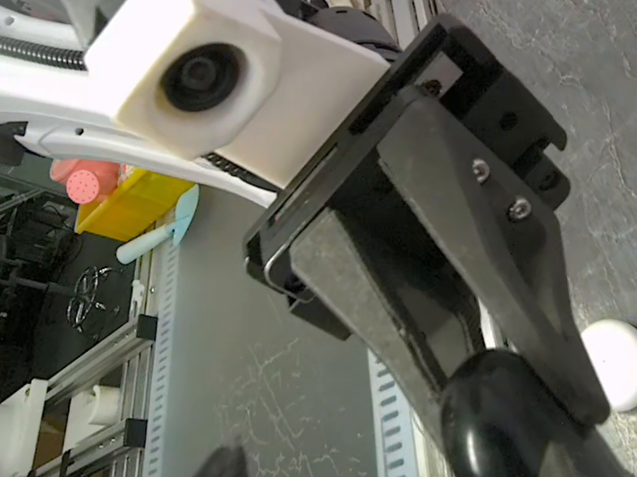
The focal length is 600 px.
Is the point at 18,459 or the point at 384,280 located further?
the point at 18,459

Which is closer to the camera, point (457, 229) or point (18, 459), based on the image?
point (457, 229)

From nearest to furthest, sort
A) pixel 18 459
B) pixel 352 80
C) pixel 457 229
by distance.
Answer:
pixel 457 229 → pixel 352 80 → pixel 18 459

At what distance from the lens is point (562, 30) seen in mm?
462

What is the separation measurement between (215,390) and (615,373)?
461 mm

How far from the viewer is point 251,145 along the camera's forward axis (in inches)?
7.01

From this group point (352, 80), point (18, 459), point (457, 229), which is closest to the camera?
point (457, 229)

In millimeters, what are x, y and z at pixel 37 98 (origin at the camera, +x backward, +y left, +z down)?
(-345, 152, -74)

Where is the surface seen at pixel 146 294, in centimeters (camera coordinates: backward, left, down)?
(-91.2, 23.7, 6.6)

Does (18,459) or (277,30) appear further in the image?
(18,459)

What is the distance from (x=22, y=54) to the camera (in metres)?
0.335

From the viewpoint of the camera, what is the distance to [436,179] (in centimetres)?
15.3

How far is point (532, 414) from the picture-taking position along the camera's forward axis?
0.115m

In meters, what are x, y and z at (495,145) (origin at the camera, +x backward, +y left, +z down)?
(-0.186, -0.057, -0.028)

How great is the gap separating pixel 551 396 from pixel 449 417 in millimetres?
21

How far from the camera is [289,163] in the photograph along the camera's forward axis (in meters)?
0.192

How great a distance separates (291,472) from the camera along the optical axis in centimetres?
58.0

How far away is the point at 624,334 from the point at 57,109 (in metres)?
0.352

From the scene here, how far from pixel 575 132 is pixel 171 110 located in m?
0.374

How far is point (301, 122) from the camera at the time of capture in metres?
0.181

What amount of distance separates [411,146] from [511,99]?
0.043m

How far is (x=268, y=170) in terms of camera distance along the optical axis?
19.0cm
